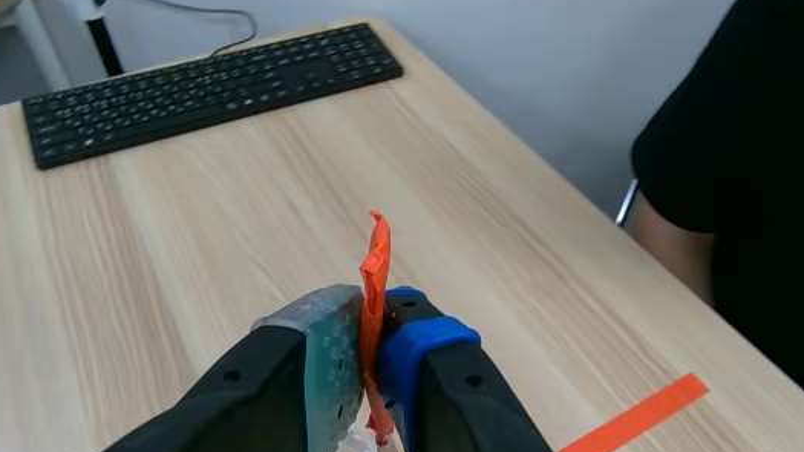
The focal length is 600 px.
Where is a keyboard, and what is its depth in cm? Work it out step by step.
Position in the image: (204, 85)
Opposite edges: (29, 136), (383, 44)
Size in the image = sqrt((383 - 29)**2 + (136 - 44)**2) = 366 px
True size ~ 41.9 cm
Depth = focal length * true size / size in the image = 600 * 41.9 / 366 = 68.7 cm
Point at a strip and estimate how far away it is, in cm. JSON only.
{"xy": [633, 422], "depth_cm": 45.0}
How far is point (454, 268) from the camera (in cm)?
54.7
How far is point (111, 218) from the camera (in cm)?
57.5
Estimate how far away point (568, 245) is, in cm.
57.0
